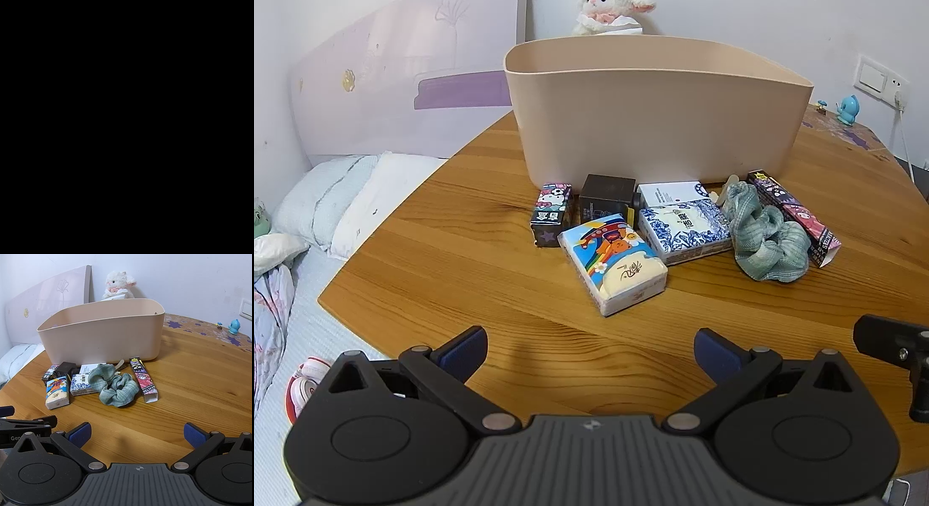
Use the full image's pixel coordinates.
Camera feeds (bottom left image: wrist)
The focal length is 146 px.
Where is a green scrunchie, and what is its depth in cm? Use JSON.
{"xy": [117, 387], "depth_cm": 26.4}
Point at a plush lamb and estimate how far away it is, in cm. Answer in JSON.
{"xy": [119, 286], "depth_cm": 52.8}
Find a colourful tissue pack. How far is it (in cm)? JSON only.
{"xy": [57, 392], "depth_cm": 24.6}
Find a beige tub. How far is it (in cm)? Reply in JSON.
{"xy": [105, 337], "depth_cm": 27.1}
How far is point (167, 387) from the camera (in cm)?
28.6
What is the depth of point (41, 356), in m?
0.391
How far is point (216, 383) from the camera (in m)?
0.293
